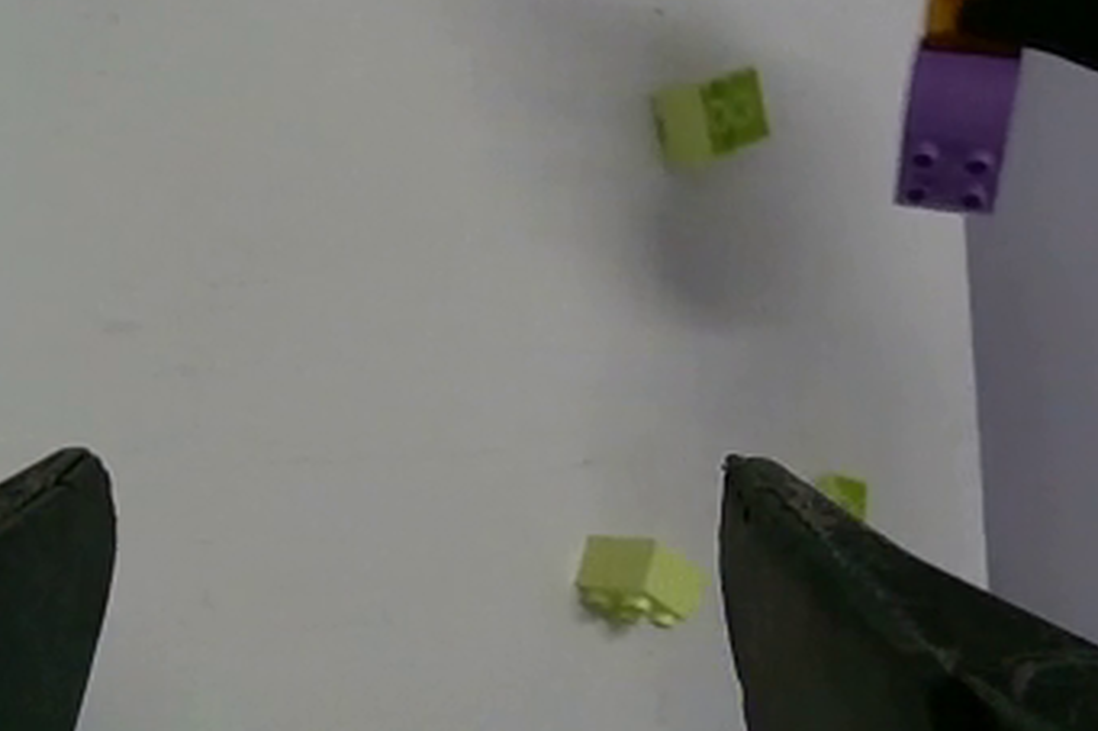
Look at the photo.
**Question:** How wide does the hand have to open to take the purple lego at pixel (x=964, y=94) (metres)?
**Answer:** ~0.030 metres.

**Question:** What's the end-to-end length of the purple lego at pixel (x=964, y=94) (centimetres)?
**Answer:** ~5.0 centimetres.

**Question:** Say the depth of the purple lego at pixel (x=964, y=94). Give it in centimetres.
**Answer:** ~39.1 centimetres.

